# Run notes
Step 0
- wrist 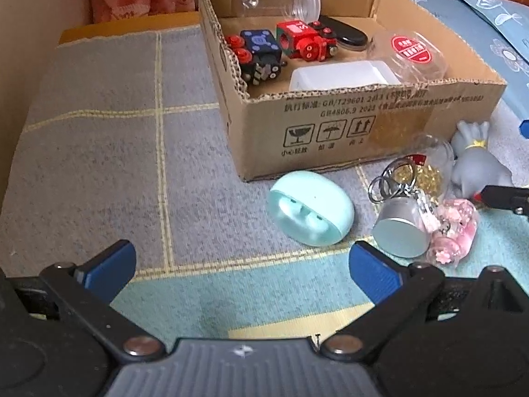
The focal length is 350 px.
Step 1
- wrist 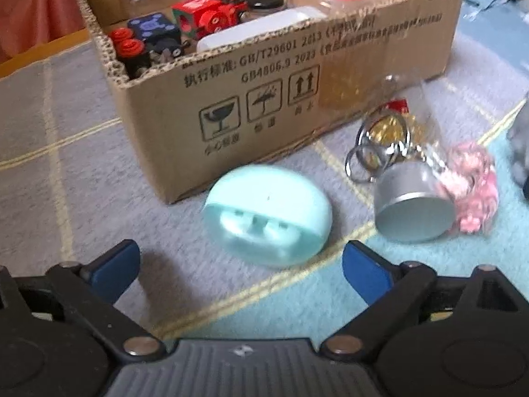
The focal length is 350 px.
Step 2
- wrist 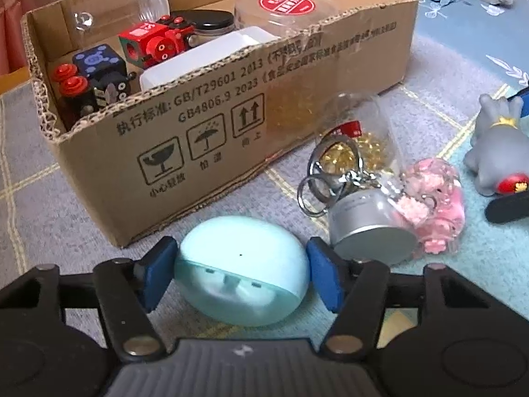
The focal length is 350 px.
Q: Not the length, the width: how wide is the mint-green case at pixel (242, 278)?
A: 53 millimetres
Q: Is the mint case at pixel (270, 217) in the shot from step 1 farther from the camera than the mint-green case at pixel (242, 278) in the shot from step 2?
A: yep
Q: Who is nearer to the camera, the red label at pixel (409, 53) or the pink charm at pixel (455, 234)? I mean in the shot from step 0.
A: the pink charm
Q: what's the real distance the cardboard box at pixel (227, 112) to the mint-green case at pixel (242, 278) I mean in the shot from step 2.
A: 75 millimetres
